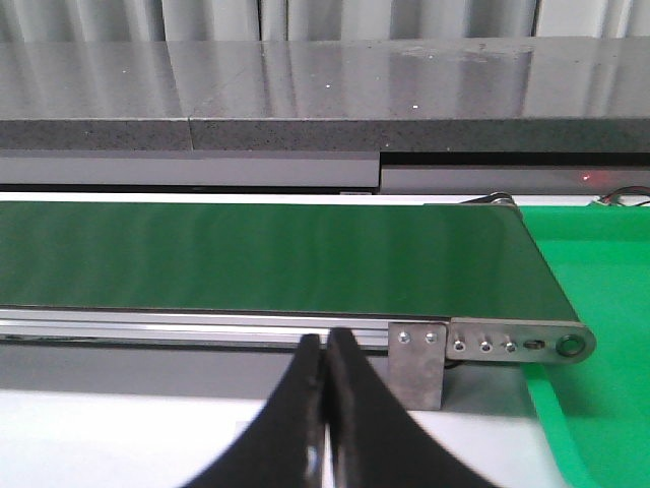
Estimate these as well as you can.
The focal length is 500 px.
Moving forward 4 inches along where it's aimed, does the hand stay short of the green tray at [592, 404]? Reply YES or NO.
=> YES
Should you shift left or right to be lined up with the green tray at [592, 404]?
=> Right, judging by the image.
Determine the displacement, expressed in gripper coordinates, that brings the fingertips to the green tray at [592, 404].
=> Move 6.5 inches to the right, 5.4 inches down and 6.0 inches forward.
